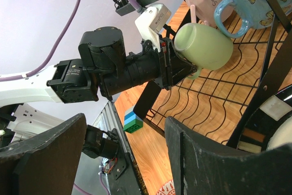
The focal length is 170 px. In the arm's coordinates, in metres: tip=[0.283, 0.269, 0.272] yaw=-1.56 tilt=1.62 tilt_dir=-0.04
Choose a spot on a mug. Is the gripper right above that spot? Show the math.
Mug: pixel (204, 45)
Going straight down, the gripper lands at: (255, 182)
Error right in the image ≈ 0.051 m, ignoring height (the point only appears left of the landing spot because of the viewpoint)
Error up in the image ≈ 0.210 m
Image right, in the arm's axes = (cos(yaw), sin(yaw)) = (cos(-1.56), sin(-1.56)) = (0.011, -1.000)
Image up, in the arm's axes = (-sin(yaw), cos(yaw)) = (1.000, 0.011)
Move = error right · image right + error up · image up = 0.051 · (0.011, -1.000) + 0.210 · (1.000, 0.011) = (0.211, -0.049) m
New position = tip + move = (0.283, 0.269) + (0.211, -0.049) = (0.494, 0.220) m
Length of the move = √(0.211² + (-0.049)²) = 0.217 m
Lined up (within 0.02 m)? 0.217 ≥ 0.02, so no
